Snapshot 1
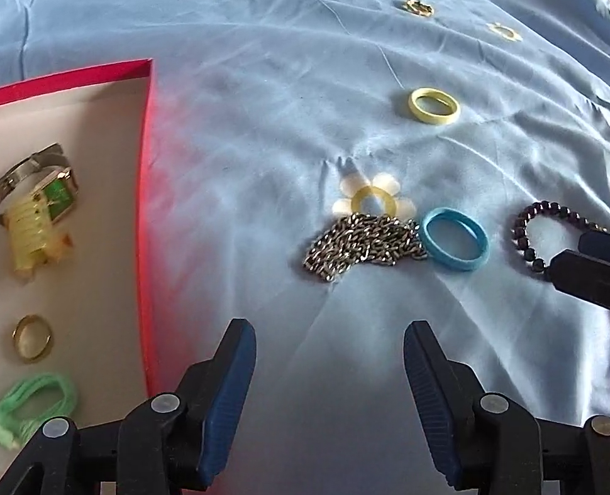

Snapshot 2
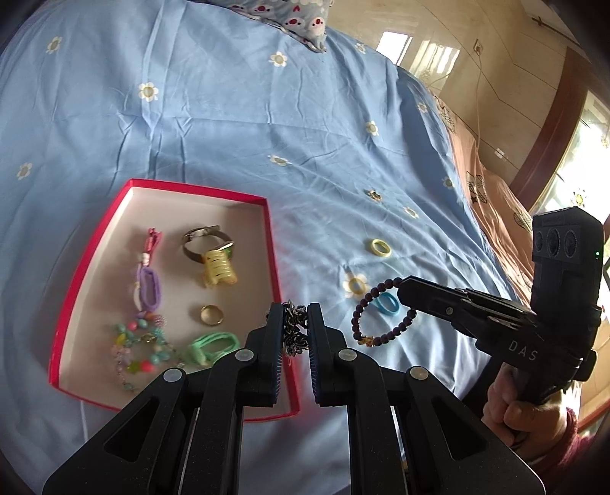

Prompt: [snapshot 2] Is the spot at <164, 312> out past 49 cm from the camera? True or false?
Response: False

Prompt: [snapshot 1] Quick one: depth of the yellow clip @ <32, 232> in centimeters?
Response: 14.9

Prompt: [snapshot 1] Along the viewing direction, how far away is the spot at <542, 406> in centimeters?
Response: 13.7

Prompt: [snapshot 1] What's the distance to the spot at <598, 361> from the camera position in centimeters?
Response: 15.1

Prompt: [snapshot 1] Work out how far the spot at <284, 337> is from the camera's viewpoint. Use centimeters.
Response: 15.9

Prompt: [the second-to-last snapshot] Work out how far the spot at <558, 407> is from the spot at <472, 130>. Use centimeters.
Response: 18.8

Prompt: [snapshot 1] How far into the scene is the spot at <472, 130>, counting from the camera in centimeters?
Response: 24.3

